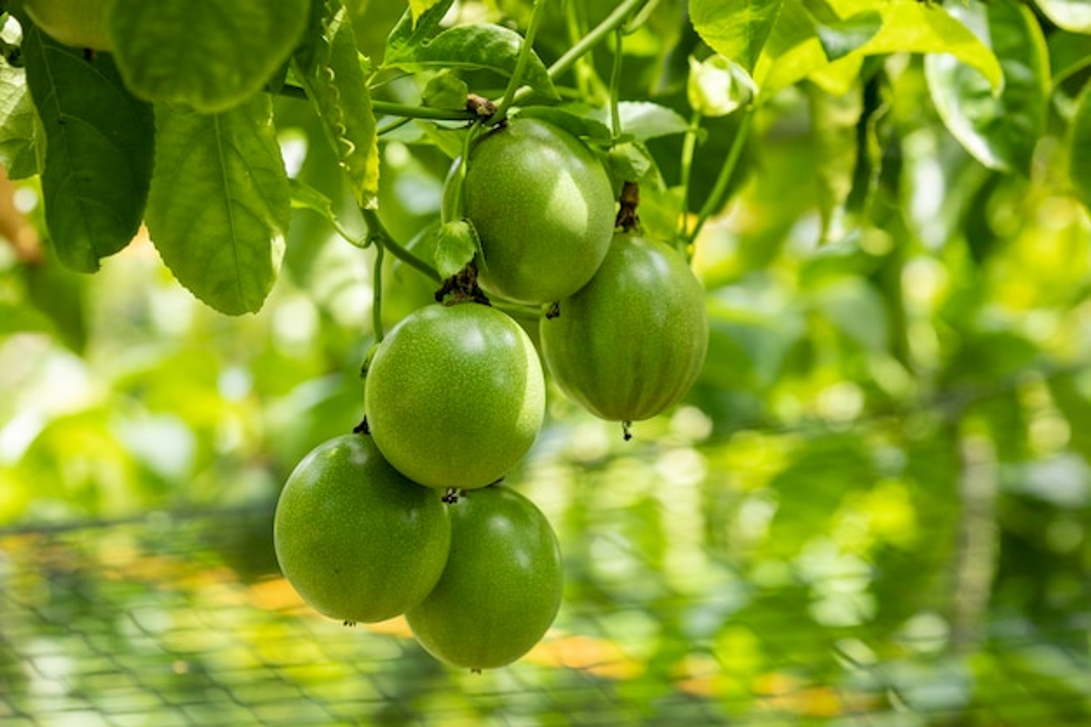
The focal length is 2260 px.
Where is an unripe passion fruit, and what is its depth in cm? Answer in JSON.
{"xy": [359, 532], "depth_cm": 78.4}
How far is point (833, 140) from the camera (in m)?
1.077
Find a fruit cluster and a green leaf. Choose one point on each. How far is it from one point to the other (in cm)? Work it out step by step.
Fruit cluster: at (490, 407), depth ≈ 74.5 cm
Green leaf: at (88, 150), depth ≈ 72.1 cm
Difference in the image plane ≈ 15.2 cm
Depth difference = 74.5 - 72.1 = 2.4 cm
Total distance = √(difference in the image plane² + depth difference²) = √(15.2² + 2.4²) = 15.4 cm
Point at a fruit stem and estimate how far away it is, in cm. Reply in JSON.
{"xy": [724, 176], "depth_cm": 99.2}
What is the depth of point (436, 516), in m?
0.795
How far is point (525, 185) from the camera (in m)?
0.759
